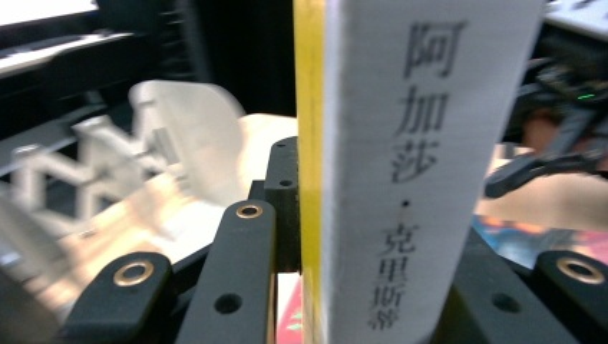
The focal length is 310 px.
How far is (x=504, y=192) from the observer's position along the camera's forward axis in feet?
0.752

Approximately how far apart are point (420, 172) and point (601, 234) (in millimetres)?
297

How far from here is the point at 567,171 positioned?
218 millimetres

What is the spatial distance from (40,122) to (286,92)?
50.11 inches

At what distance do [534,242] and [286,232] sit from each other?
0.249 meters

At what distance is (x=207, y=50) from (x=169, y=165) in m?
1.128

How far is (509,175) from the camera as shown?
0.224 metres

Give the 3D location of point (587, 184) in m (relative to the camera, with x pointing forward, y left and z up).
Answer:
(0.363, -0.333, -0.014)

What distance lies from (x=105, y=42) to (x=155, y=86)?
1409 mm

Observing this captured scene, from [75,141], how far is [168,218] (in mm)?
1366

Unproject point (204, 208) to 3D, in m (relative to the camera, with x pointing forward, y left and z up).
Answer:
(0.415, 0.133, -0.048)

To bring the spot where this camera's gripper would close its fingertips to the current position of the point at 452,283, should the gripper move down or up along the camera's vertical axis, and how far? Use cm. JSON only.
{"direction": "down", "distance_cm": 1.8}

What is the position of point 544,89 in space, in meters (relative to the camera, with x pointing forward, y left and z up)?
(0.245, -0.191, 0.066)

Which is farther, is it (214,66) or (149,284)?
(214,66)

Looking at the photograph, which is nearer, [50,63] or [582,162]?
[582,162]

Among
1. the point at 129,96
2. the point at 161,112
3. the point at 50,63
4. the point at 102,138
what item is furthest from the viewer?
the point at 129,96

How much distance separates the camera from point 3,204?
0.745ft

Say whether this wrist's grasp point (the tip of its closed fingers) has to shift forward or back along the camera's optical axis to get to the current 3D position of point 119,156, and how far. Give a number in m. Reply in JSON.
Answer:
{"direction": "forward", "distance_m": 0.224}

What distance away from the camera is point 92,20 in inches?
62.16

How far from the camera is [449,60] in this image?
3.4 centimetres

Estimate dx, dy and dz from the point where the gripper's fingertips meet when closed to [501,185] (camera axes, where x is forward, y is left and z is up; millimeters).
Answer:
(114, -134, -8)

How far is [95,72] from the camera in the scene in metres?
1.424

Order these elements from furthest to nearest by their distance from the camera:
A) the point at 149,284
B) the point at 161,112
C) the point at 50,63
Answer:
the point at 50,63 → the point at 161,112 → the point at 149,284

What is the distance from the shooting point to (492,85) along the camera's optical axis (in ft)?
0.118

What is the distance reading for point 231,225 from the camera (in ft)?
0.234

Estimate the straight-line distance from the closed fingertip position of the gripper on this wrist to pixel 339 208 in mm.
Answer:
69

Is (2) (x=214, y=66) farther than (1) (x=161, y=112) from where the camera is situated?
Yes
